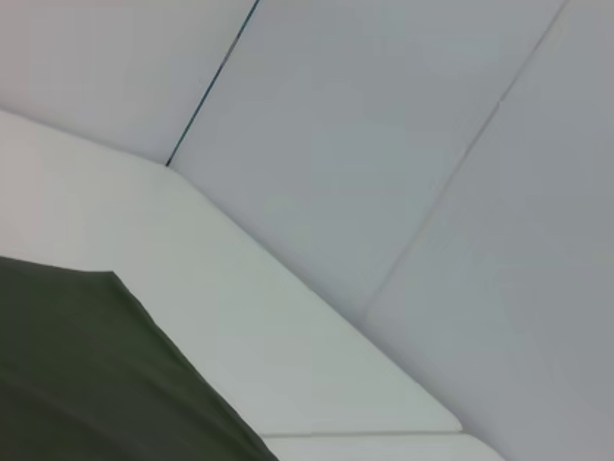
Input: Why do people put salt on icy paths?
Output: To melt the ice
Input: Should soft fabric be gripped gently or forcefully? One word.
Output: Gently
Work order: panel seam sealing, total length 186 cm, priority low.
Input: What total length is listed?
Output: The listed total length is 186 cm.
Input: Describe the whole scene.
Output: Pale grey panels with thin seams between them fill the upper right of the view. A smooth white surface runs diagonally below them. Something dark green covers the lower left corner.
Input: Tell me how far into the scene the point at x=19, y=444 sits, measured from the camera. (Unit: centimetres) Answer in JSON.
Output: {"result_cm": 48.0}
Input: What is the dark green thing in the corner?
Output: It looks like a piece of dark green cloth.
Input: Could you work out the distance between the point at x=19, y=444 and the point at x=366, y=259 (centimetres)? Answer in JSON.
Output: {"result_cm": 63.4}
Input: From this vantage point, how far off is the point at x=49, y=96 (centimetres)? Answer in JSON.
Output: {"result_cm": 106.9}
